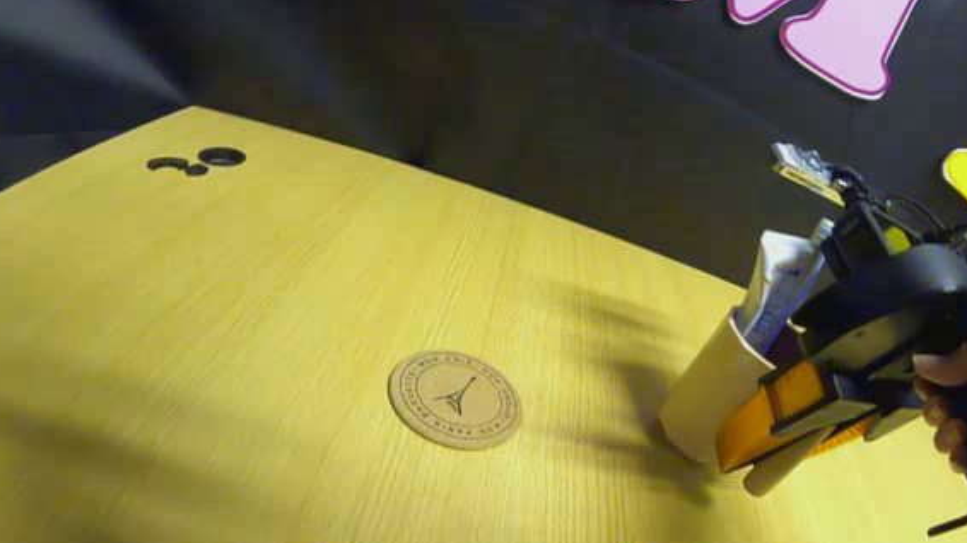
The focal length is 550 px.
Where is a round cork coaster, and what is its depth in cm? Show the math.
Position in the image: (457, 398)
Opposite edges: (390, 400), (520, 400)
Size in the image = 520 - 390 = 130 px
Actual size ~ 8.6 cm
Distance from the camera = focal length * actual size / size in the image = 550 * 8.6 / 130 = 36.4 cm
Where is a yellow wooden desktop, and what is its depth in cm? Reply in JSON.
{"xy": [118, 376], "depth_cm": 25.7}
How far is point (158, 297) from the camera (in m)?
0.317
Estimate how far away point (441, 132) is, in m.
0.577
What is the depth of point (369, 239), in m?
0.459
